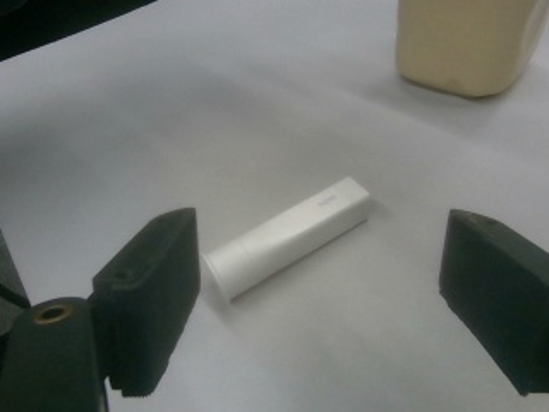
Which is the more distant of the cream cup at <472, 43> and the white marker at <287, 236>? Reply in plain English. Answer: Looking at the cream cup at <472, 43> and the white marker at <287, 236>, the one further back is the cream cup.
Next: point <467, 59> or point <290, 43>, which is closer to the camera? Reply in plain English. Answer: Weighing point <467, 59> against point <290, 43> for camera distance, the nearer is point <467, 59>.
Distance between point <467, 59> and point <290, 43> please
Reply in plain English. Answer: The real-world distance between point <467, 59> and point <290, 43> is approximately 6.9 inches.
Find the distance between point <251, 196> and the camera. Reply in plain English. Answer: The camera sees point <251, 196> at a depth of 9.1 inches.
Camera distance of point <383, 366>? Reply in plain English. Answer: The z-distance from the camera to point <383, 366> is 6.0 inches.
